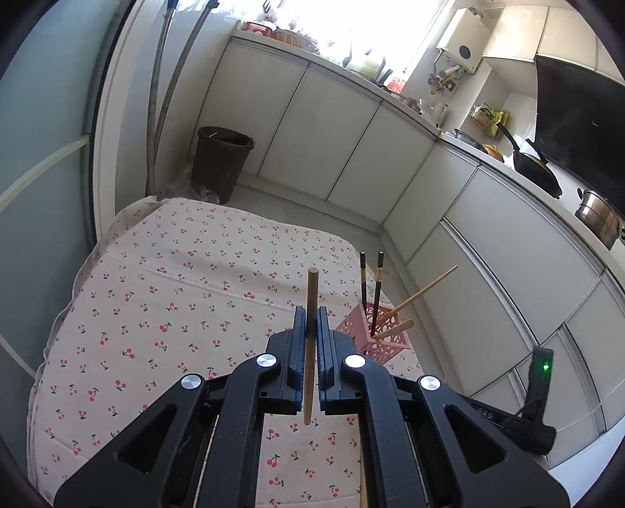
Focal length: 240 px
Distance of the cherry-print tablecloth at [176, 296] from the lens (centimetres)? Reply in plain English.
31.6 cm.
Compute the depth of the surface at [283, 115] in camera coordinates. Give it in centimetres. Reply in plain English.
Roughly 101.1 cm.
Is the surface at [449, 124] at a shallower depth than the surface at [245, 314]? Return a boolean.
false
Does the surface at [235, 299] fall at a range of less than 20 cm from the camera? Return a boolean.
false
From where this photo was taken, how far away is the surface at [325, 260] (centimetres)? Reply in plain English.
It's 55.4 cm away.
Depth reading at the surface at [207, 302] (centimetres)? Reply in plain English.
It's 33.7 cm away.
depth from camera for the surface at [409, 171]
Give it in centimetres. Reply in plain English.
Looks like 126.1 cm.
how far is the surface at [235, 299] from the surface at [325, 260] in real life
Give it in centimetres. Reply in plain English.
The distance is about 24.8 cm.
